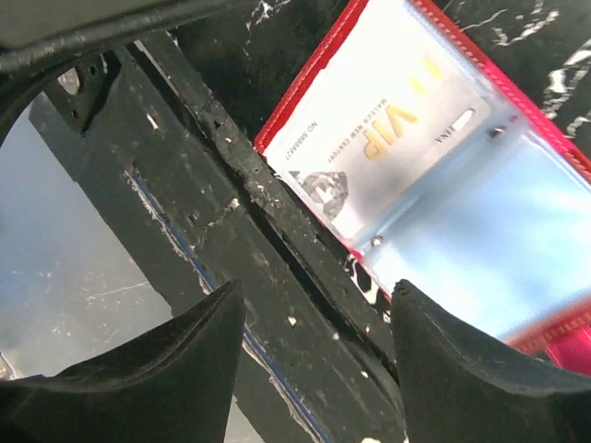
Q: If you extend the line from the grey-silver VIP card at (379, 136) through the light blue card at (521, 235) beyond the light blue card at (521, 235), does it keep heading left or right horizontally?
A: right
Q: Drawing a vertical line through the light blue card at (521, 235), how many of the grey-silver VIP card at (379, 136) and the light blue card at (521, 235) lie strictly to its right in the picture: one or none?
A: none
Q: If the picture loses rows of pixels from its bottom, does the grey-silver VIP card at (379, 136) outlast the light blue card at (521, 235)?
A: yes
